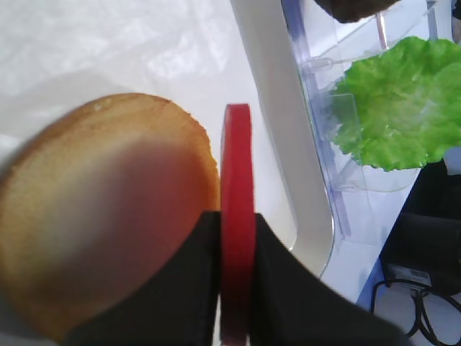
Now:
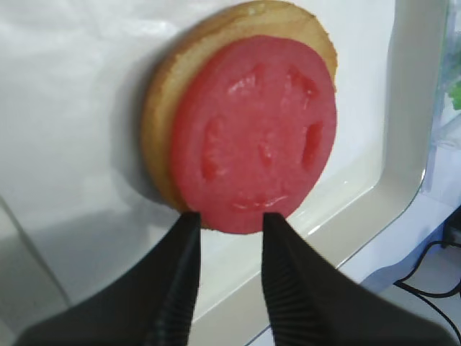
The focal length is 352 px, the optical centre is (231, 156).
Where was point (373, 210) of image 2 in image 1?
hidden
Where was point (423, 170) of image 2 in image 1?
[332, 219]
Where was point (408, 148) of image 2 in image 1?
[310, 200]
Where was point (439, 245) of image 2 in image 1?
[383, 285]
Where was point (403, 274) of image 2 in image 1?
hidden
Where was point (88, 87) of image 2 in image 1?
out of view
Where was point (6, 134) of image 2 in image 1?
out of view
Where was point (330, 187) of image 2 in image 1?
hidden
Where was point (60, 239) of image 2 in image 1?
out of view
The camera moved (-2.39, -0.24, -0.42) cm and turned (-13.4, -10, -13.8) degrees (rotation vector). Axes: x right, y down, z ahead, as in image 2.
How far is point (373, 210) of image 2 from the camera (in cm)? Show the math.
In image 1: hidden, so can't triangulate
Depth by eye ~ 24.6 cm
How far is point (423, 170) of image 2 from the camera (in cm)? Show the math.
In image 1: (332, 219)
Lens distortion: small
Corrected for the turn = (332, 219) rotated by (13.4, 10, 13.8) degrees = (390, 169)
Disparity in x = 390 - 423 = -33 px
Pixels from centre = 390 - 231 = 159 px
Depth = (focal length * move right - pixels from centre * move ahead) / disparity = (352 * (-2.39) - 159 * (-0.42)) / (-33) = (-841.28 - (-66.78)) / (-33) = -774.5 / (-33) = 23.5 cm
